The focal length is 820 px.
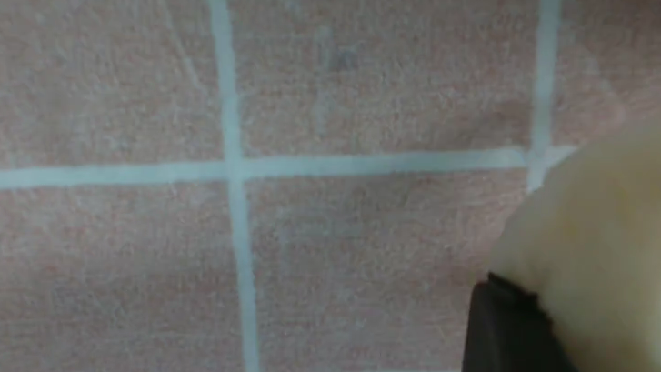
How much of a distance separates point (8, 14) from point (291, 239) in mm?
56

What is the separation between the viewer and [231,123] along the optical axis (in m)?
0.127

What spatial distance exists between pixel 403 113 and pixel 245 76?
2.5cm

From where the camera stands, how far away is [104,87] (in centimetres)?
12.5

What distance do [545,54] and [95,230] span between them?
76 millimetres

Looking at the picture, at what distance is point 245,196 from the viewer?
0.431ft

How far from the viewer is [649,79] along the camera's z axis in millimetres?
127

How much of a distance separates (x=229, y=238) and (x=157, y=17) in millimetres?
38

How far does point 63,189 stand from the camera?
0.131 metres

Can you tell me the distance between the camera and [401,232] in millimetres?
134

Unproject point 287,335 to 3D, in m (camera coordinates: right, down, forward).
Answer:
(-0.007, 0.025, 0.141)

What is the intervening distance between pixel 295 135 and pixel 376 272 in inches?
1.08

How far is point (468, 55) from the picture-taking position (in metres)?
0.123

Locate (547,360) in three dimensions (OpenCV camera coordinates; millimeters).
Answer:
(25, 20, 98)

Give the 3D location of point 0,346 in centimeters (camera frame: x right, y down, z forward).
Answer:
(-5.7, 2.8, 14.2)

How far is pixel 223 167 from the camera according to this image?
130 millimetres

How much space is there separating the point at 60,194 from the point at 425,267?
61mm

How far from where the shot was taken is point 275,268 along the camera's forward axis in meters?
0.136
